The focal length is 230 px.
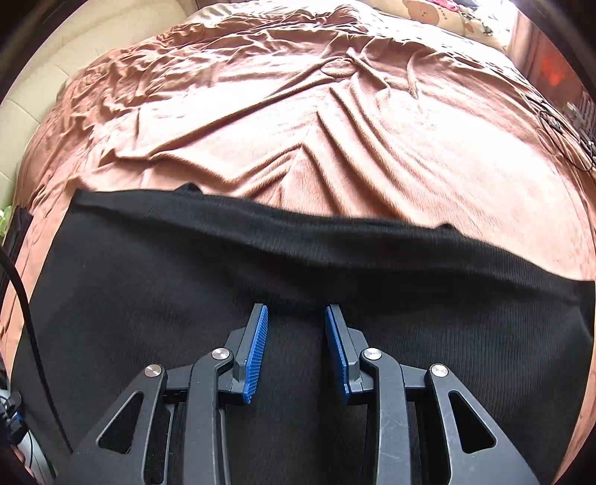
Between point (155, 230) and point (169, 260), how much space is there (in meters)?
0.03

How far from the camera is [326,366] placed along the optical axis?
4.48 inches

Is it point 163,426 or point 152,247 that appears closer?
point 163,426

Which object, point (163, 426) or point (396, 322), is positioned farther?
point (396, 322)

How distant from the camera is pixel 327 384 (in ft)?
0.36

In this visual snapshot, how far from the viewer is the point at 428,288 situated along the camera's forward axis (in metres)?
0.12

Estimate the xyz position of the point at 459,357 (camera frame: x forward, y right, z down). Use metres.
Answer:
(0.101, 0.096, 0.061)

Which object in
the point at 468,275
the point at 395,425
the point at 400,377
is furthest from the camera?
the point at 468,275

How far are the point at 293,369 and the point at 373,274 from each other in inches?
2.63

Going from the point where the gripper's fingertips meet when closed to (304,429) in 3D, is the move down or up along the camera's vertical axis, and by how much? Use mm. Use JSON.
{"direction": "down", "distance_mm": 60}

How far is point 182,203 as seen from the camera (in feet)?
0.47

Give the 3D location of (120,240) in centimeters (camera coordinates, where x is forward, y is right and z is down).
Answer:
(14.4, -13.5, -0.9)

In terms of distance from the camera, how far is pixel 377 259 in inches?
4.65

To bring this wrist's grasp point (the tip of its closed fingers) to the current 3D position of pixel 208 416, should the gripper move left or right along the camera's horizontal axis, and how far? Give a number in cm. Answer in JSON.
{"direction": "left", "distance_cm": 2.7}

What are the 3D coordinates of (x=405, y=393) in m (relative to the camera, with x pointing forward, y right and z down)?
(0.062, 0.037, 0.048)

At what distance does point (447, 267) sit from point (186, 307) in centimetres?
15.2

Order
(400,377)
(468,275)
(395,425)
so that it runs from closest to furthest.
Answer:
(395,425)
(400,377)
(468,275)

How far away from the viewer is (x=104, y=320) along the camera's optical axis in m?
0.12

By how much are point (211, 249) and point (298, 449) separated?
128 mm

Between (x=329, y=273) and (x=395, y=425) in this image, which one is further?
(x=329, y=273)

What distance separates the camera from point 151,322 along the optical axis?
12.3cm

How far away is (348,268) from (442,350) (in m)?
0.07

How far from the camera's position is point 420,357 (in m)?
0.11

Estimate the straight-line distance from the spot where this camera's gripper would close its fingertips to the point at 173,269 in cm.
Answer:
8.2

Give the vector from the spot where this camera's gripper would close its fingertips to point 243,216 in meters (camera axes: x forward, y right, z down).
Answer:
(0.006, -0.032, -0.057)

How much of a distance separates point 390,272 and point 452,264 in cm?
3.8

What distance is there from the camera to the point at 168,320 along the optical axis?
124 mm
